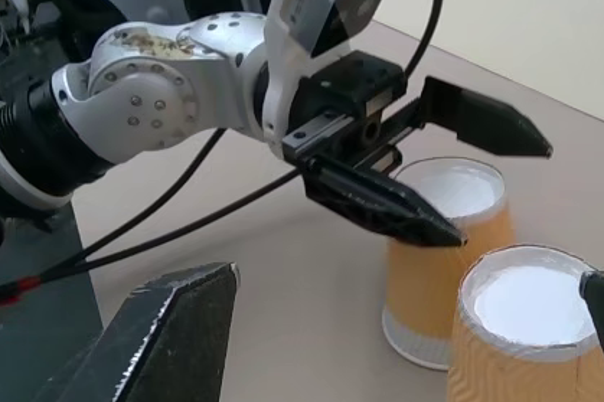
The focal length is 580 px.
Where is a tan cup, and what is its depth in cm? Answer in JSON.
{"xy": [463, 188], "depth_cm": 25.4}
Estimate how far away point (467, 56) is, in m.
0.593
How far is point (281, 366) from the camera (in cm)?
29.5
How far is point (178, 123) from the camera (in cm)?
30.8
